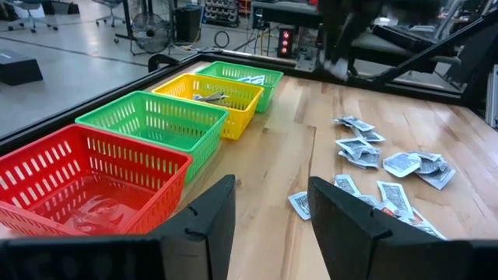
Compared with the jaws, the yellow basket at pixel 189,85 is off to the left.
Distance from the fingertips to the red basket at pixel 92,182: twenty-six centimetres.
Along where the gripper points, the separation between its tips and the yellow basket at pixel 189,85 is thirty-nine centimetres.
